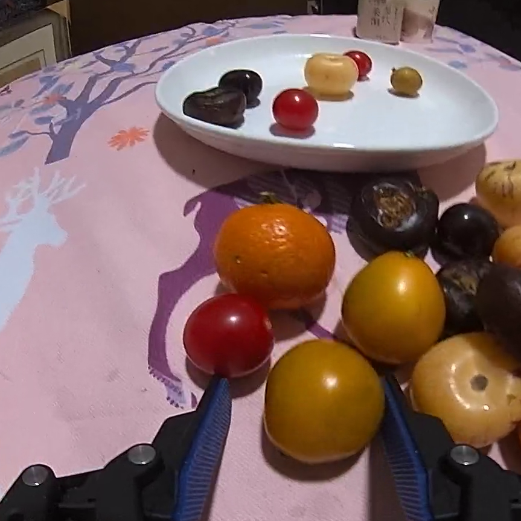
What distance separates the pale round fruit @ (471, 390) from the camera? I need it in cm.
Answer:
10.1 centimeters
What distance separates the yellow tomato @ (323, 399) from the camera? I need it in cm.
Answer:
9.8 centimeters
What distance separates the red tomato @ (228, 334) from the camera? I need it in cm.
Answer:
11.6 centimeters
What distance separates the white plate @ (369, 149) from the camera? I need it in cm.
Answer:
16.4 centimeters
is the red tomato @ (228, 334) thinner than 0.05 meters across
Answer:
yes
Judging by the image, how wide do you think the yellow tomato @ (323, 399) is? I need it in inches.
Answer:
1.4 inches
